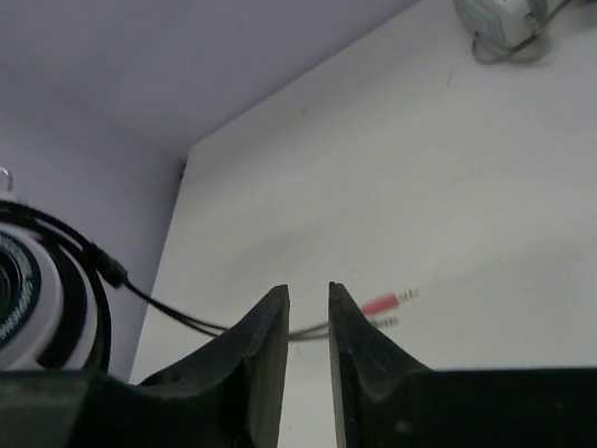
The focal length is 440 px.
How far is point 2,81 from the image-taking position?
2.864 ft

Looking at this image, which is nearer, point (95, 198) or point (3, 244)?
point (3, 244)

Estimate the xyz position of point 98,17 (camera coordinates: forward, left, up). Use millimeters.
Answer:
(773, 338, 349)

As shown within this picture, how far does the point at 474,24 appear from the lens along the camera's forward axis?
1.610ft

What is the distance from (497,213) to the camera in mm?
424

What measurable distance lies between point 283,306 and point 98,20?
81.0 cm

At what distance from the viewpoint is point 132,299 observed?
0.932 metres

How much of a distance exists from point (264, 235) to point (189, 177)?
1.184ft

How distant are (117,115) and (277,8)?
18.40 inches

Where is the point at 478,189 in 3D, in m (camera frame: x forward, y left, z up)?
(0.451, -0.188, 0.036)

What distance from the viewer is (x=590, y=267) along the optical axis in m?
0.344

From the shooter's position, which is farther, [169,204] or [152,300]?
[169,204]

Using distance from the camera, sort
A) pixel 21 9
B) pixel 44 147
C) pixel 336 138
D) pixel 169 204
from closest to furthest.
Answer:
pixel 336 138 → pixel 21 9 → pixel 44 147 → pixel 169 204

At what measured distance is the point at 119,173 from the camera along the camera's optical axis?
0.991 meters

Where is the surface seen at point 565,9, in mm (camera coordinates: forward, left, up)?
(469, -290, 234)

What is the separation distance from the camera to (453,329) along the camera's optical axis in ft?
1.334

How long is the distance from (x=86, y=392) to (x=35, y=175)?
37.99 inches

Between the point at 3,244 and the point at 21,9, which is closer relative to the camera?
the point at 3,244

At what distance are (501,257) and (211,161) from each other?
0.667 meters

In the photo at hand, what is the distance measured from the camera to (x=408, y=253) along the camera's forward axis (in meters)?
0.482

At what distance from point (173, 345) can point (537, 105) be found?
0.634 meters

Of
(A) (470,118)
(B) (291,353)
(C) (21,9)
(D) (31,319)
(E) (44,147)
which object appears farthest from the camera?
(E) (44,147)

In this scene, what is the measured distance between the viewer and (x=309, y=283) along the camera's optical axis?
0.571m
